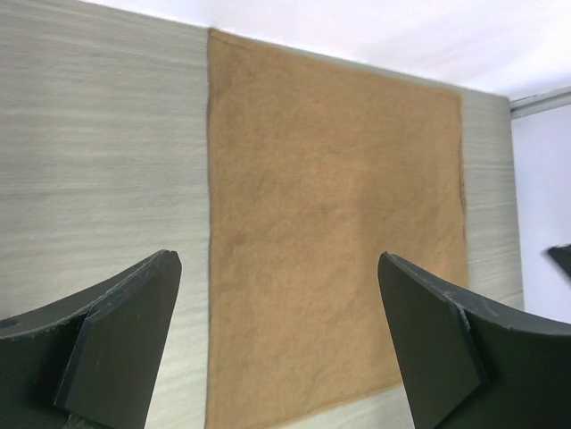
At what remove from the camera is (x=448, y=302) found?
3.51 inches

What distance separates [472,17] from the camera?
1.318 feet

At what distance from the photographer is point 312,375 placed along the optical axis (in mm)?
448

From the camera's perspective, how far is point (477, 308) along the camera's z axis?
85 millimetres

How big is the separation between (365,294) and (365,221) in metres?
0.104

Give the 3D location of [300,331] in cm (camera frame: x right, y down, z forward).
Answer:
(1.7, 14.4, 44.2)

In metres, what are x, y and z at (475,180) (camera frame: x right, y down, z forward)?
(0.349, -0.066, 0.644)

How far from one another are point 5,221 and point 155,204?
0.125 meters

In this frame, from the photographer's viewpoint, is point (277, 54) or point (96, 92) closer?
point (96, 92)

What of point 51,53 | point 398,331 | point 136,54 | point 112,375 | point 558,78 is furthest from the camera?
point 558,78

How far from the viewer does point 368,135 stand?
51.2 cm

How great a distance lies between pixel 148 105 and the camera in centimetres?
35.9

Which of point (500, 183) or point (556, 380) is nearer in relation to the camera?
point (556, 380)

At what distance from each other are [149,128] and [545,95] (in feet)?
2.468

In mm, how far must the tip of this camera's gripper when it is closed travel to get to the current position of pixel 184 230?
249

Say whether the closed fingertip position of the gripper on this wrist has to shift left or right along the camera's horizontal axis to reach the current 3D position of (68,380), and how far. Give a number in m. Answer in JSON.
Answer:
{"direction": "left", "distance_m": 0.042}

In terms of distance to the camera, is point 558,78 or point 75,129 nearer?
point 75,129

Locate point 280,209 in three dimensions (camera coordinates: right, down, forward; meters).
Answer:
(-0.007, -0.009, 0.432)

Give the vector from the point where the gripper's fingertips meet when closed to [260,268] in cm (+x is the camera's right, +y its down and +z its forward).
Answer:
(-2.7, 4.4, 26.8)

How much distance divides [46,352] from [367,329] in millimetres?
480

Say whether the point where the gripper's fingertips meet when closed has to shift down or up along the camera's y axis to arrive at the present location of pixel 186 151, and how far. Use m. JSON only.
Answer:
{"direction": "up", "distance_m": 0.088}

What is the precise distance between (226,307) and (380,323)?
0.242 metres

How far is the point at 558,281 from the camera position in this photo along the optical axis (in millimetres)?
696

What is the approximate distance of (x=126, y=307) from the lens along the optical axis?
0.097 metres

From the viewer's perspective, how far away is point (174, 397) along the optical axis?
1.188 feet

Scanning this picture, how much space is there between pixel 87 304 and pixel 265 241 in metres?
0.336

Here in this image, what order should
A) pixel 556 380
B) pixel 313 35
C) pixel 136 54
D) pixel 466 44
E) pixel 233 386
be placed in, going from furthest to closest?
pixel 466 44
pixel 313 35
pixel 233 386
pixel 136 54
pixel 556 380
